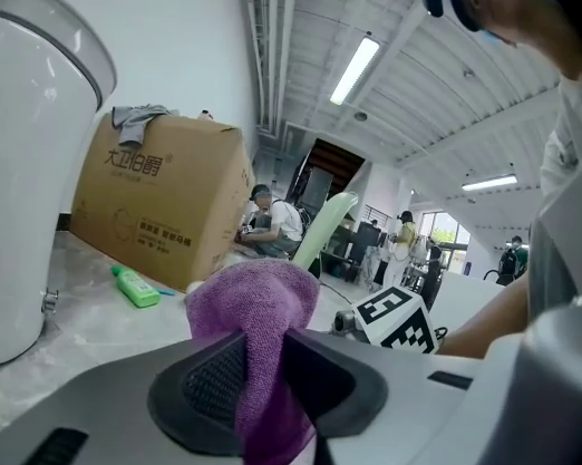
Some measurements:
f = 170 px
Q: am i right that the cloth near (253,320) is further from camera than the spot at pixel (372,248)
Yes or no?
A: no
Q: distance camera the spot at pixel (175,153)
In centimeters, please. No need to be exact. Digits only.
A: 51
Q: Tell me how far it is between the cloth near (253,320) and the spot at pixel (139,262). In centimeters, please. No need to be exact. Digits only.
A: 68
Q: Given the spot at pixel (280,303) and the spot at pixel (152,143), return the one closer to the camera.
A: spot at pixel (280,303)
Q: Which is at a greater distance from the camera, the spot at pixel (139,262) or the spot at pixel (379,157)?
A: spot at pixel (379,157)
